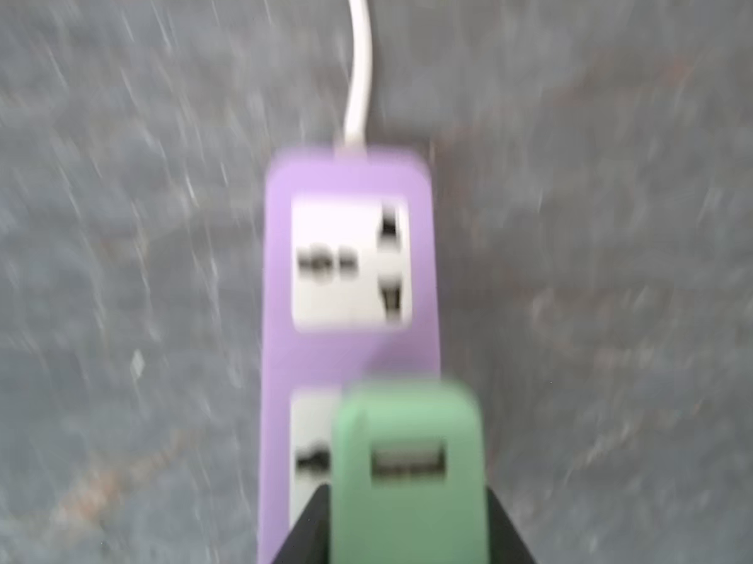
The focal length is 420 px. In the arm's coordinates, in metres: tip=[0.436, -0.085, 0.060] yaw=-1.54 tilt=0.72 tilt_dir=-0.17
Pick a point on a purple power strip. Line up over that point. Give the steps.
Purple power strip: pixel (350, 265)
Spot straight below the gripper: (413, 505)
Offset right in the picture ≈ -0.016 m
Offset up in the picture ≈ 0.055 m
Picture right, in the arm's axes = (cos(yaw), sin(yaw)) = (cos(-1.54), sin(-1.54)) = (0.031, -1.000)
Picture up, in the arm's axes = (-sin(yaw), cos(yaw)) = (1.000, 0.031)
Move = offset right · picture right + offset up · picture up = -0.016 · (0.031, -1.000) + 0.055 · (1.000, 0.031) = (0.055, 0.018) m
New position = tip + move = (0.436, -0.085) + (0.055, 0.018) = (0.491, -0.067) m
Length of the move = √(0.055² + 0.018²) = 0.058 m
Lined up already (within 0.02 m)? 0.058 ≥ 0.02, so no
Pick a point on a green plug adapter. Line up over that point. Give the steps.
Green plug adapter: pixel (406, 474)
Spot straight below the gripper: (413, 505)
Offset right in the picture ≈ -0.007 m
Offset up in the picture ≈ 0.012 m
Picture right, in the arm's axes = (cos(yaw), sin(yaw)) = (cos(-1.54), sin(-1.54)) = (0.031, -1.000)
Picture up, in the arm's axes = (-sin(yaw), cos(yaw)) = (1.000, 0.031)
Move = offset right · picture right + offset up · picture up = -0.007 · (0.031, -1.000) + 0.012 · (1.000, 0.031) = (0.012, 0.007) m
New position = tip + move = (0.436, -0.085) + (0.012, 0.007) = (0.448, -0.078) m
Length of the move = √(0.012² + 0.007²) = 0.014 m
Lined up already (within 0.02 m)? 0.014 < 0.02, so yes
